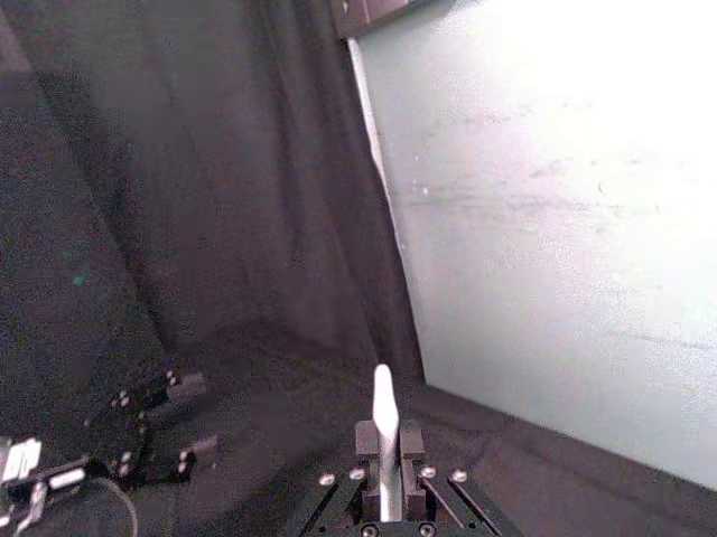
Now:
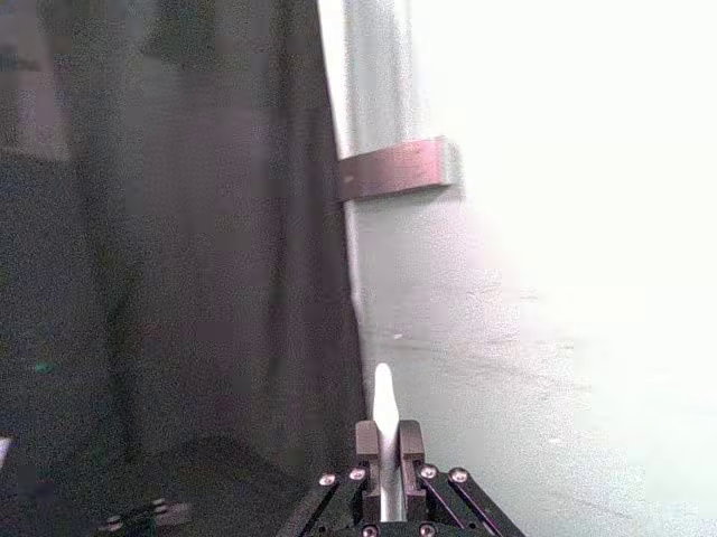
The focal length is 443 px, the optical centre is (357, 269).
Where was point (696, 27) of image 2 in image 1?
out of view
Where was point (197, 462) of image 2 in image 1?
[233, 343]
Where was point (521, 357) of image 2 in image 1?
[569, 187]
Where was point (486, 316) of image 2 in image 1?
[525, 145]
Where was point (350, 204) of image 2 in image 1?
[353, 41]
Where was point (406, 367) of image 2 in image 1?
[438, 223]
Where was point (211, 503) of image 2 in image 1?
[247, 378]
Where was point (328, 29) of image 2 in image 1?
out of view
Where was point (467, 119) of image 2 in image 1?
out of view
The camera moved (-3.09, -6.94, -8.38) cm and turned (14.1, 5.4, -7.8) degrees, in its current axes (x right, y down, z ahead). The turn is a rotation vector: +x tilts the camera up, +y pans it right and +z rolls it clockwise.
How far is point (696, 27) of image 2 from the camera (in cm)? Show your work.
Same point in image 1: out of view, so can't triangulate
Estimated depth: about 54.0 cm
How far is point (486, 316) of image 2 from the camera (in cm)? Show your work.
Same point in image 1: (525, 145)
Lens distortion: small
Corrected for the turn = (525, 145) rotated by (-14.1, -5.4, 7.8) degrees = (481, 278)
Shift in y = 278 - 316 = -38 px
Pixels from centre = 278 - 269 = 9 px
Depth = (focal length * move down - pixels from centre * move ahead) / shift = (443 * (-6.94) - 9 * (-8.38)) / (-38) = (-3074.42 - (-75.42)) / (-38) = -2999 / (-38) = 78.9 cm
